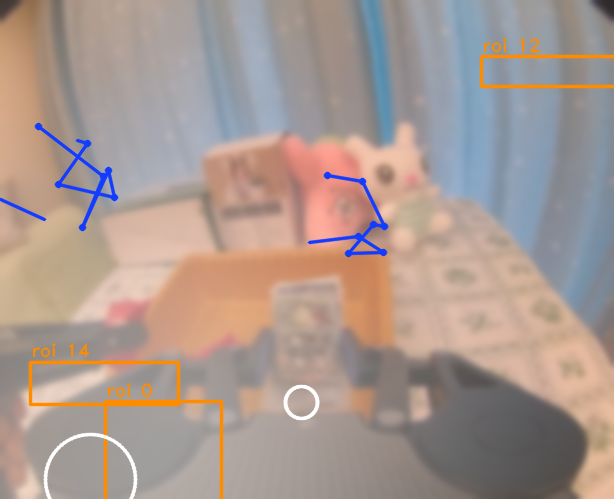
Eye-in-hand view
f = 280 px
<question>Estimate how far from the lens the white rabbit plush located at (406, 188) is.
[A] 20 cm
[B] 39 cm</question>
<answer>[B]</answer>
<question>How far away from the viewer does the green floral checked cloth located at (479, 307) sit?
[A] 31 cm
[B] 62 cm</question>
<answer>[A]</answer>
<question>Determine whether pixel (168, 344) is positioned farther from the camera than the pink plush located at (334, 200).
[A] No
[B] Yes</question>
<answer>[A]</answer>
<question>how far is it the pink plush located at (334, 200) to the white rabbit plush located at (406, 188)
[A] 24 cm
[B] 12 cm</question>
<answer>[B]</answer>
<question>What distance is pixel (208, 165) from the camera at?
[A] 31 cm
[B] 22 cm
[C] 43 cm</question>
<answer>[C]</answer>
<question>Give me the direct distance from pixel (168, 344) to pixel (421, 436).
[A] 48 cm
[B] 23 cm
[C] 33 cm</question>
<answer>[C]</answer>
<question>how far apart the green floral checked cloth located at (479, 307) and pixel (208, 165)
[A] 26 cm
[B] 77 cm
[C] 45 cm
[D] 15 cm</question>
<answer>[C]</answer>
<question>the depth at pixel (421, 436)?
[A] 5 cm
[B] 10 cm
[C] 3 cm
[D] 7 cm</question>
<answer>[A]</answer>
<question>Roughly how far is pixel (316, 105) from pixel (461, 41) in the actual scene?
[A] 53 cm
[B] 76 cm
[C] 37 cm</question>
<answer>[C]</answer>
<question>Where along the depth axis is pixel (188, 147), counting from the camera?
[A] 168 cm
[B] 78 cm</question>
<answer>[B]</answer>
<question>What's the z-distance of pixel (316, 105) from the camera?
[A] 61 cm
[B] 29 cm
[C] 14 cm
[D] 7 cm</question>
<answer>[A]</answer>
